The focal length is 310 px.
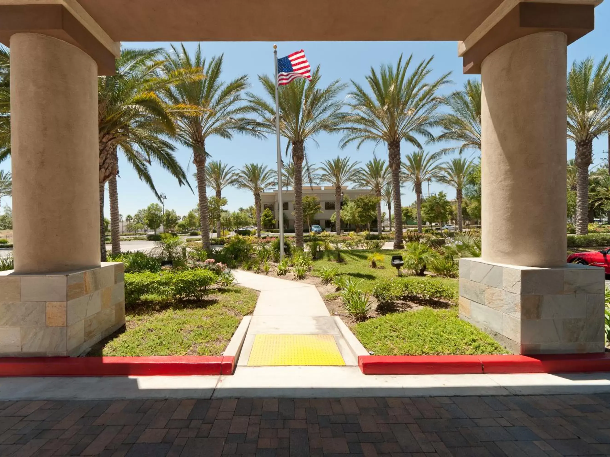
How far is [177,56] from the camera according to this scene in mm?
13957

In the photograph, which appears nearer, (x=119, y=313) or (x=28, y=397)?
(x=28, y=397)

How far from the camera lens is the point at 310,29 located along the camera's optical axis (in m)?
4.80

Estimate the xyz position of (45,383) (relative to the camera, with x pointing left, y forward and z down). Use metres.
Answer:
(3.11, 3.55, 1.85)

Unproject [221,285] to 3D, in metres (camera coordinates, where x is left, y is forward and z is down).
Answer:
(2.42, 8.79, 1.66)

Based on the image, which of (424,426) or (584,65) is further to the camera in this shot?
(584,65)

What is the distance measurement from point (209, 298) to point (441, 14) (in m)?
7.07

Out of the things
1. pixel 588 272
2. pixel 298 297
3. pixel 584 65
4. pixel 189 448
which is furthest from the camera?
pixel 584 65

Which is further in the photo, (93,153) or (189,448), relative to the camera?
(93,153)

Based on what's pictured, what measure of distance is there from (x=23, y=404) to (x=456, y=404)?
4596mm

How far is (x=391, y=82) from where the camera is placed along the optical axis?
1760 centimetres

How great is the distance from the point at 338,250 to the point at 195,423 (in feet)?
46.7

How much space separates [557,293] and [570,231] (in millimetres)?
25375

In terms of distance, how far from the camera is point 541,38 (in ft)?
14.2

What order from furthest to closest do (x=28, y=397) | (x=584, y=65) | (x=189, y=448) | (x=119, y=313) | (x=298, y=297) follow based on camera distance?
(x=584, y=65) → (x=298, y=297) → (x=119, y=313) → (x=28, y=397) → (x=189, y=448)

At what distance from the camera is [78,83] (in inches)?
170

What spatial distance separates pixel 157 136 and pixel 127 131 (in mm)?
1538

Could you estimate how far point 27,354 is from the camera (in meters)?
3.83

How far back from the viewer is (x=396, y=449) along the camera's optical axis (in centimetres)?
263

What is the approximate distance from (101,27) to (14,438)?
5409 mm

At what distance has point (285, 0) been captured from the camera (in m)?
4.19

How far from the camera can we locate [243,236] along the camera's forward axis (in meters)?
33.4

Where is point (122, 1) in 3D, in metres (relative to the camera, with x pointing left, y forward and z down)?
(2.50, 4.11, -3.11)
